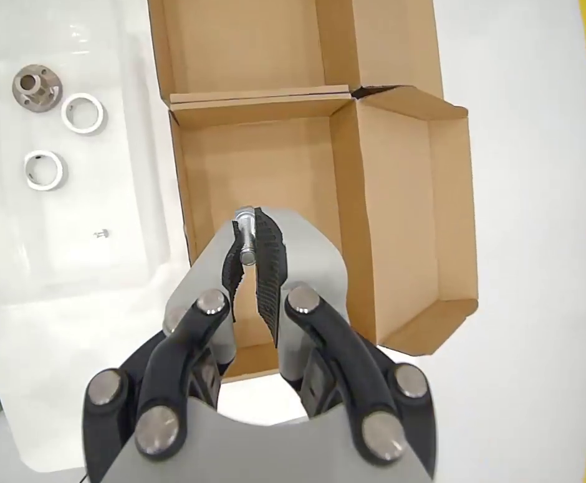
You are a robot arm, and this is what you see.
What's the spatial distance between pixel (333, 8) and pixel (408, 372) (meters)? No need to be exact.
About 0.44 m
Determine whether pixel (333, 8) is located at a distance greater than 0.2 m from the camera.
Yes
camera to pixel (515, 352) distance pls
Answer in meters. No need to be exact.
About 1.40 m
Depth of pixel (7, 287) from the viewer (meters)? No need to be exact.
About 0.35 m
